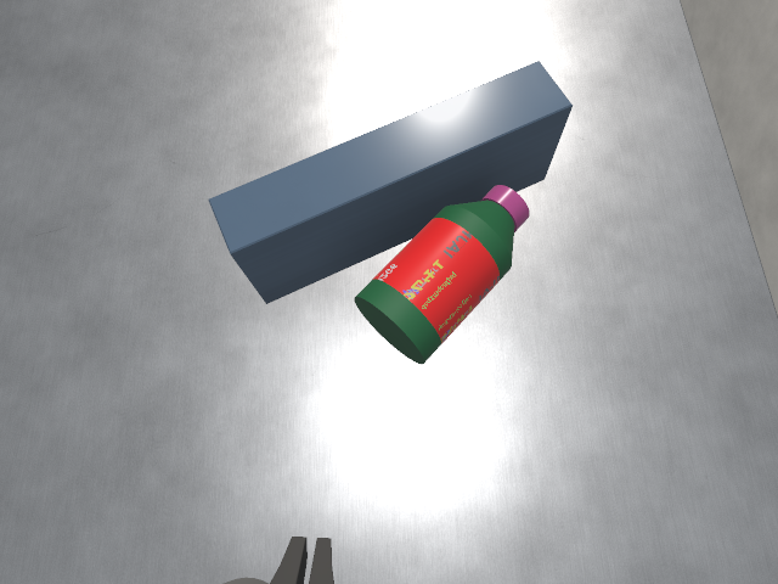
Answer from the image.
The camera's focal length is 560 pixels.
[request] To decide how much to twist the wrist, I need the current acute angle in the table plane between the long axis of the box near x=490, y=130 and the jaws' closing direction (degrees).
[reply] 28°
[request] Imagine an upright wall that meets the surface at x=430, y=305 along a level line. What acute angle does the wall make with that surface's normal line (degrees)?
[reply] 29°
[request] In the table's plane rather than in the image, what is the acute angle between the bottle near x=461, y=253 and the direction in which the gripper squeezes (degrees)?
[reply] 49°
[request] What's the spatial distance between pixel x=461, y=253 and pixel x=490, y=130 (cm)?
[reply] 7.3 centimetres
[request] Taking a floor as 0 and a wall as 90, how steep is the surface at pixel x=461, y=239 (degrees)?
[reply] 1°
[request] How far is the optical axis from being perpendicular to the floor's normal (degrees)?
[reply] 68°
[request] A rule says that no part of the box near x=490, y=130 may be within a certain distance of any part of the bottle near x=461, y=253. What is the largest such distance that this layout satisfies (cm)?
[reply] 0.4 centimetres
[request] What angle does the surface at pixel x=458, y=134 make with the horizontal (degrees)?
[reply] 0°
